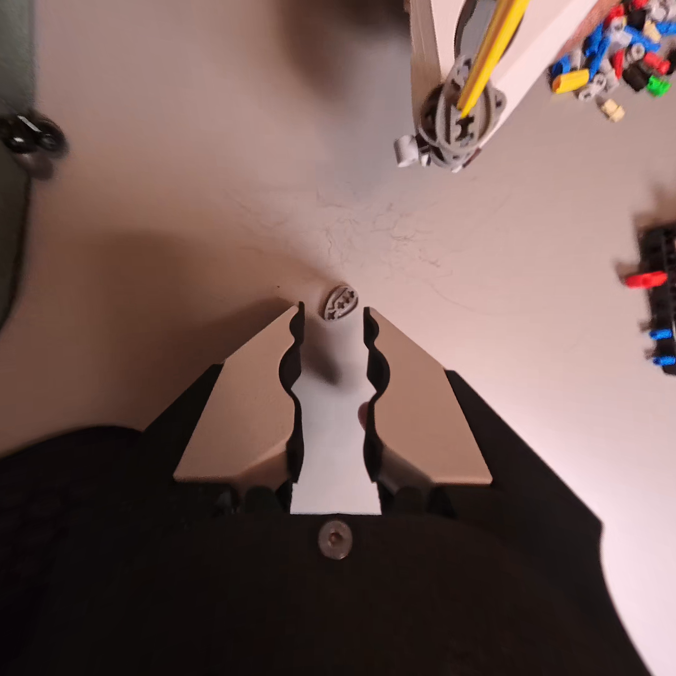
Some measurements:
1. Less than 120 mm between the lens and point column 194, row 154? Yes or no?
No
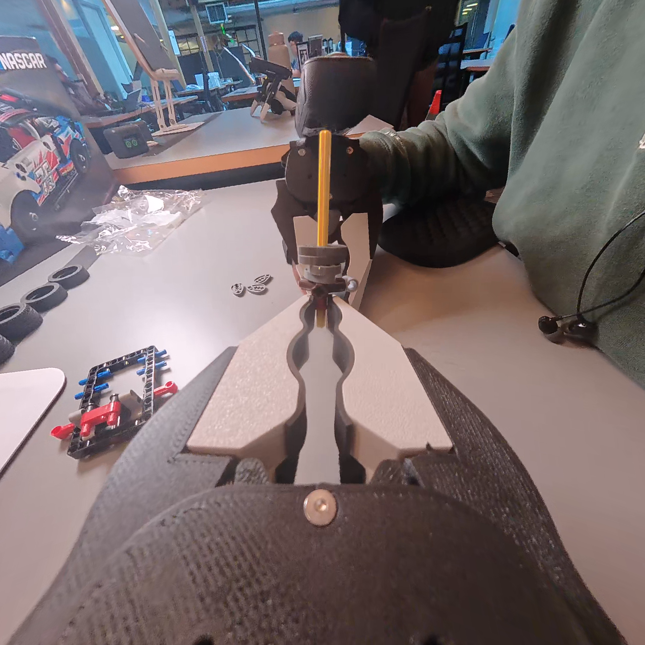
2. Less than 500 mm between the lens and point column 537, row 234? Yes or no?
Yes
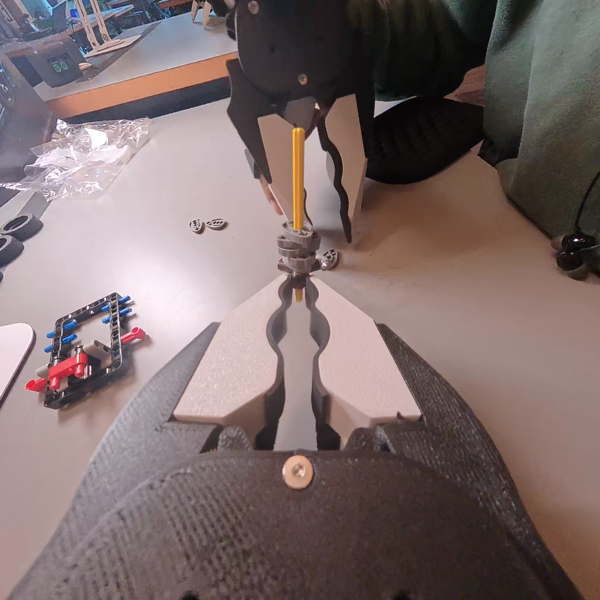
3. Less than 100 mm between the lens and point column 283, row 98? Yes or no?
No
